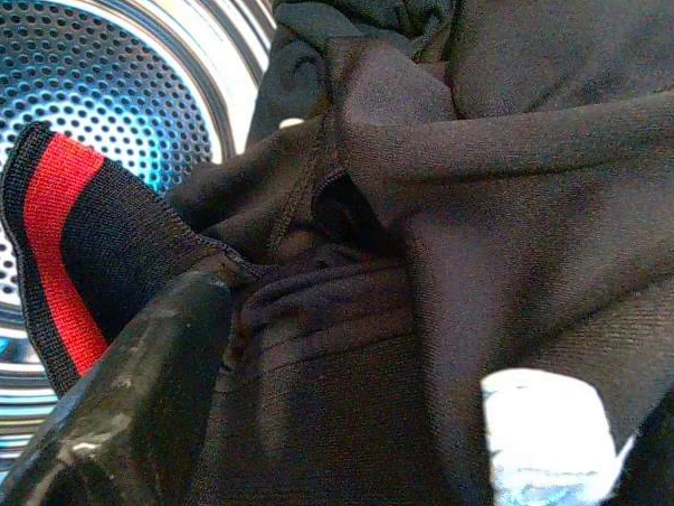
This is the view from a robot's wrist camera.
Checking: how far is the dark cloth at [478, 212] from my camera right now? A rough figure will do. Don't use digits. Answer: Three inches
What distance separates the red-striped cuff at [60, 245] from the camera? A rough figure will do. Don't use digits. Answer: Four inches
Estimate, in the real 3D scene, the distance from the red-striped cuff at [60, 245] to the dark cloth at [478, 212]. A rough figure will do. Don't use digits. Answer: Four inches
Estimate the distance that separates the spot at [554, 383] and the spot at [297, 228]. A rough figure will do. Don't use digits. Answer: Three inches
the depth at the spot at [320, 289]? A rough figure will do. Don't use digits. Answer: Four inches
